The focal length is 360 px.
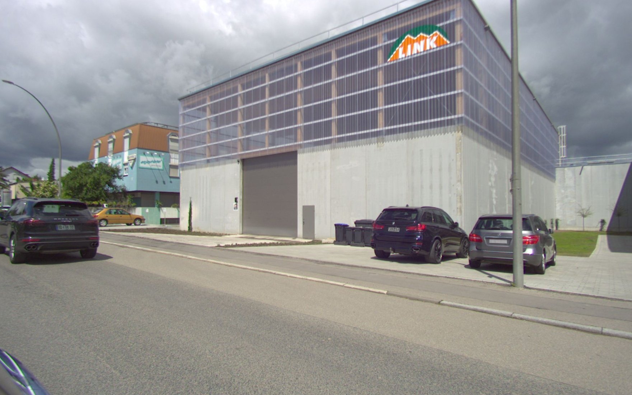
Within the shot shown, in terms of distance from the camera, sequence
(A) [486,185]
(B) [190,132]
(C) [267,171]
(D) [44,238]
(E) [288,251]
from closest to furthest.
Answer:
(D) [44,238] < (E) [288,251] < (A) [486,185] < (C) [267,171] < (B) [190,132]

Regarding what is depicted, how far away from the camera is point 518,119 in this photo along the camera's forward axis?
7.27 meters

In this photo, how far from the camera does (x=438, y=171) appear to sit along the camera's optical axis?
1860 centimetres

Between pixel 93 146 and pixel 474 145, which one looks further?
pixel 93 146

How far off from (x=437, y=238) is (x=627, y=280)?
423 centimetres

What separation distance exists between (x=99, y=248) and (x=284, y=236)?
17.1 metres

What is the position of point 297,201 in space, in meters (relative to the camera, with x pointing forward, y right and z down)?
(25.21, -1.35, 0.32)

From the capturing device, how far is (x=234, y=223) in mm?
28956

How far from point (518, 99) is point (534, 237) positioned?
360 centimetres

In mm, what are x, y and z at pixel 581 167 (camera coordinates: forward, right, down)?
(45925, 33263, -3712)

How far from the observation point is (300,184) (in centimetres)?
2447

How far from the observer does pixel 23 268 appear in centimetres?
791

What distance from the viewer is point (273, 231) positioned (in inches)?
1046

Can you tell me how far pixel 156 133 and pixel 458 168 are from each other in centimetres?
3693

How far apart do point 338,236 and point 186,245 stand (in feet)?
25.1

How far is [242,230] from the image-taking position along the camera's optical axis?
28792 millimetres

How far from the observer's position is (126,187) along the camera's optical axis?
42.1 m

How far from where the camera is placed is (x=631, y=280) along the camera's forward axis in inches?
317

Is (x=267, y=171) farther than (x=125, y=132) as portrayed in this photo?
No

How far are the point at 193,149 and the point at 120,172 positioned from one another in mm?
16147

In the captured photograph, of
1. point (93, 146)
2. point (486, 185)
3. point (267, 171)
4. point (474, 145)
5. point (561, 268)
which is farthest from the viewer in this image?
point (93, 146)

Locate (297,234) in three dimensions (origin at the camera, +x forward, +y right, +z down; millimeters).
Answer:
(24814, -1323, 2497)

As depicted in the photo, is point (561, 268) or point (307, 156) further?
point (307, 156)
